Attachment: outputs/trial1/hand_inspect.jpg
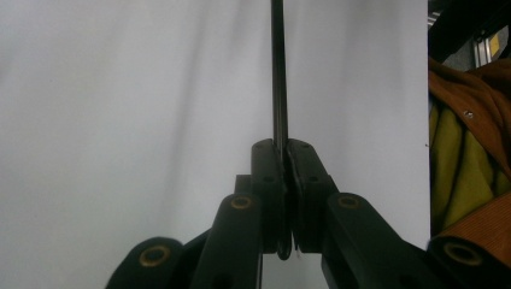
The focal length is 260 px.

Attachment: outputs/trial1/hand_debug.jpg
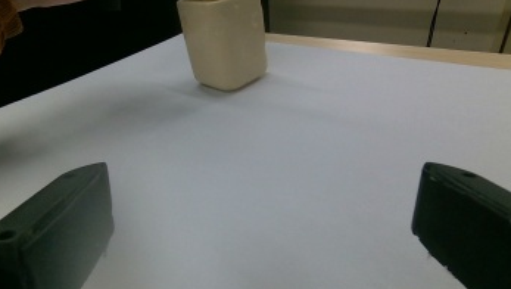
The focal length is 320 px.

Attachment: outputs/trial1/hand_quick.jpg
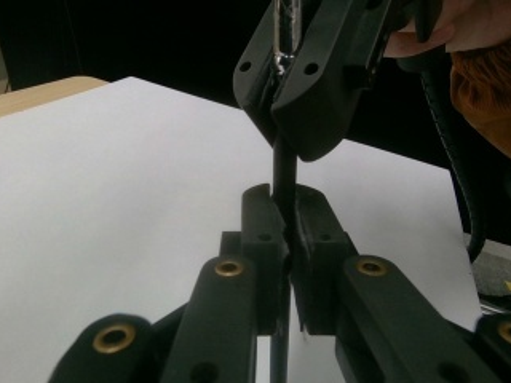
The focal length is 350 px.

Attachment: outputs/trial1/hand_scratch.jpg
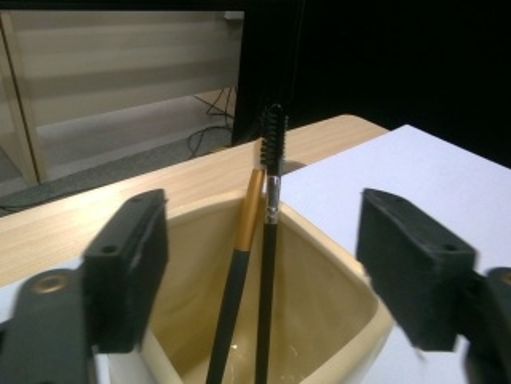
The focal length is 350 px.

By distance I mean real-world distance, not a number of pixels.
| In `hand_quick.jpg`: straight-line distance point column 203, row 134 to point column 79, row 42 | 108.3 cm |
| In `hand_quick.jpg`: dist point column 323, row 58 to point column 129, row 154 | 32.3 cm |
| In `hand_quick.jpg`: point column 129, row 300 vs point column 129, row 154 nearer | point column 129, row 300 |
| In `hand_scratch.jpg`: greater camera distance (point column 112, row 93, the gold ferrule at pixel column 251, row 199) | point column 112, row 93 |
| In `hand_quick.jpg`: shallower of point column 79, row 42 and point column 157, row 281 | point column 157, row 281 |
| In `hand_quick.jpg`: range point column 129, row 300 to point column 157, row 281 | 2.2 cm |
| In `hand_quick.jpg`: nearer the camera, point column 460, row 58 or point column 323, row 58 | point column 323, row 58 |
